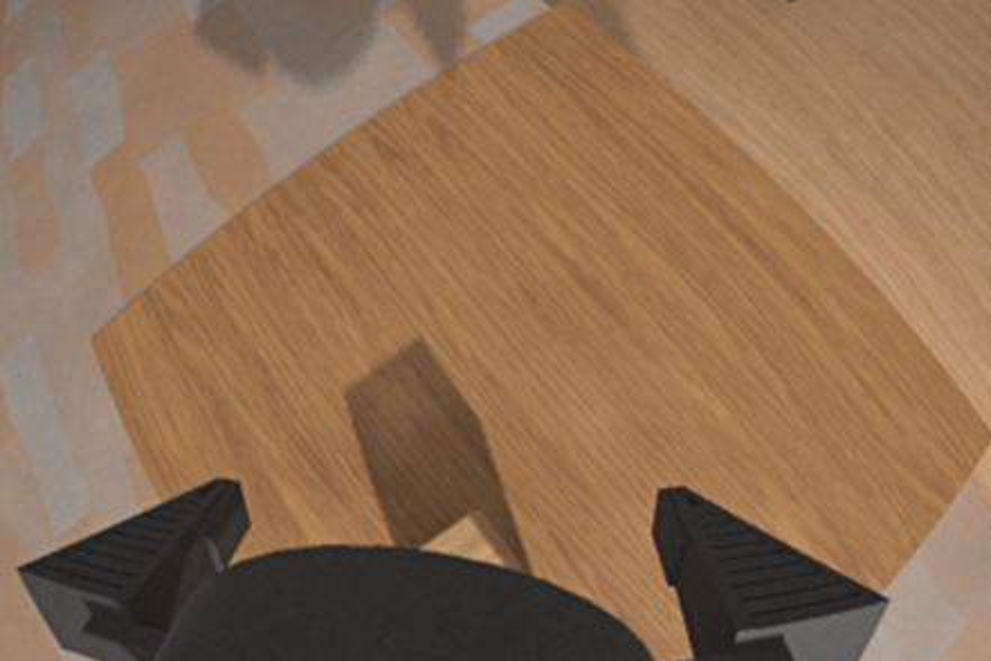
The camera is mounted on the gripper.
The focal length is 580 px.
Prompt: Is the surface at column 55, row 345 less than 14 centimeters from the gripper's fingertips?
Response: No.

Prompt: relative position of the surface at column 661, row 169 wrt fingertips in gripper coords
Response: Right: 9.8 centimeters; up: 6.4 centimeters; forward: 20.0 centimeters.

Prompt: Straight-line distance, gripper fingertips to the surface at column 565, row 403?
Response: 14.0 centimeters.

